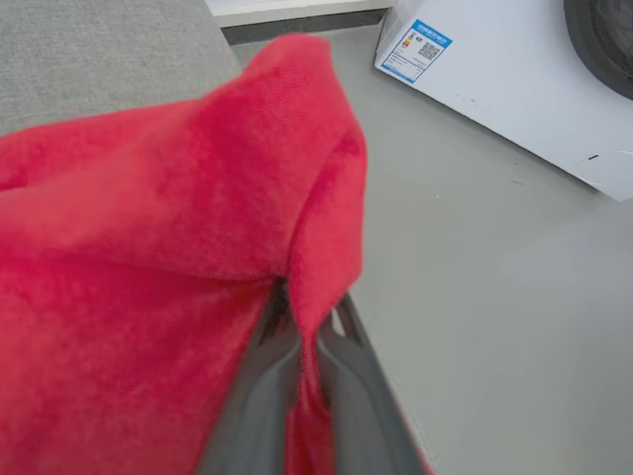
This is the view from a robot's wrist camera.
> From where this photo was taken, how far away is the surface at (4, 55) (cm)? Format: JSON
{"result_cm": 17.6}
> Is the surface at (133, 11) nearer to the point the photo was taken from than the surface at (18, 121)? Format: JSON
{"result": false}
> What's the camera's distance to the surface at (89, 46) (cm)? Format: JSON
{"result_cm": 19.7}
> Not the pixel distance, the real one: how far is the surface at (4, 55) from the surface at (18, 121) (cm)? Format: JSON
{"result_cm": 3.5}
> Can you tell how far the surface at (61, 66) is from the camera (cm)? Format: JSON
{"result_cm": 18.6}
> Is the gap between the camera and the surface at (2, 114) smaller than 9 cm? Format: JSON
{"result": false}
